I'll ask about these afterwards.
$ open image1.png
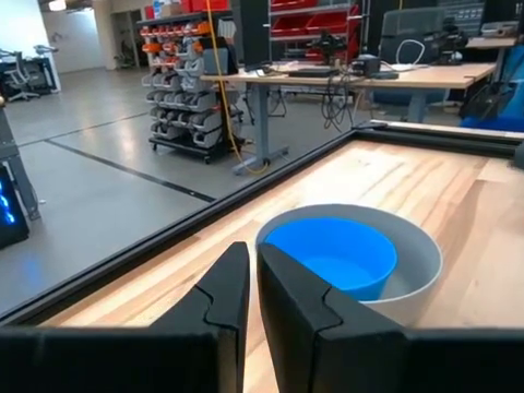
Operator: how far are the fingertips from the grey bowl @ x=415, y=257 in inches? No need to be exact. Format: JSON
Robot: {"estimate_in": 11}
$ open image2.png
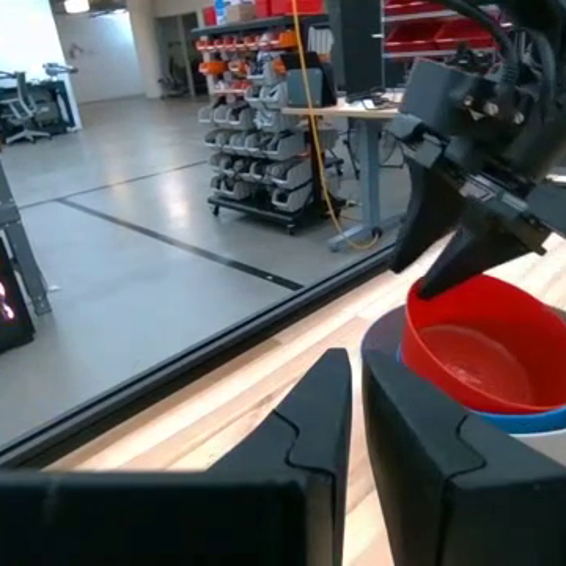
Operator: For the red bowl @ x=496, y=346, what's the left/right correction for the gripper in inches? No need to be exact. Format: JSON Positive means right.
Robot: {"right_in": 4}
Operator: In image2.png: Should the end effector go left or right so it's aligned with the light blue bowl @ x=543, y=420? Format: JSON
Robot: {"estimate": "right"}
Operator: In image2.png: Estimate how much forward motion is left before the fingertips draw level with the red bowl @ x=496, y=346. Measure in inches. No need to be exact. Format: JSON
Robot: {"estimate_in": 8}
